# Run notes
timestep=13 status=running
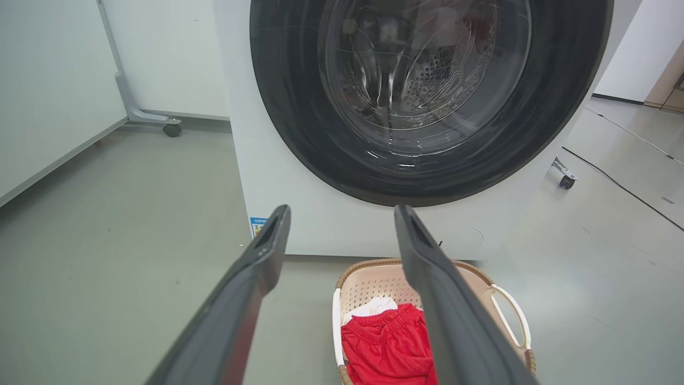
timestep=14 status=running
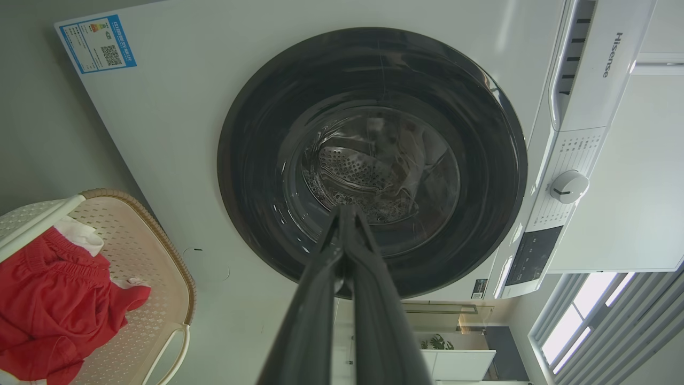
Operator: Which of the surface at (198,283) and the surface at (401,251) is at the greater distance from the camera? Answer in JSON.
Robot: {"value": "surface at (198,283)"}
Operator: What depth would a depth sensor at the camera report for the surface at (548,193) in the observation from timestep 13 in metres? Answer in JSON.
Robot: {"value_m": 1.113}
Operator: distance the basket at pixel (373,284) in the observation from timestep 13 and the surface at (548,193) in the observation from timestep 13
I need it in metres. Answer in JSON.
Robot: {"value_m": 1.055}
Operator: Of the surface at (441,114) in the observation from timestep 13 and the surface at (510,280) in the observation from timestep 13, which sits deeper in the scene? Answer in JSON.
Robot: {"value": "surface at (510,280) in the observation from timestep 13"}
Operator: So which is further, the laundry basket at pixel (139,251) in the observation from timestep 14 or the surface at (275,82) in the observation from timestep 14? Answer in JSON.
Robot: {"value": "laundry basket at pixel (139,251) in the observation from timestep 14"}
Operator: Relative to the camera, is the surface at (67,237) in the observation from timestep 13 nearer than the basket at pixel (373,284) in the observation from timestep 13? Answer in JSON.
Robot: {"value": false}
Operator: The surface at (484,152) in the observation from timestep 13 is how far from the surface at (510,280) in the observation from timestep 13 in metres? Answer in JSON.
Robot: {"value_m": 0.454}
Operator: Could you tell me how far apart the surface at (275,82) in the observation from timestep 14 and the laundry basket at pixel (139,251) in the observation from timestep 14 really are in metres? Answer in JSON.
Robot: {"value_m": 0.356}
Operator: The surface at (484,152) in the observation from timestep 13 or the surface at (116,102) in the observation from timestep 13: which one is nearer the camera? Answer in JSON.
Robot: {"value": "surface at (484,152) in the observation from timestep 13"}
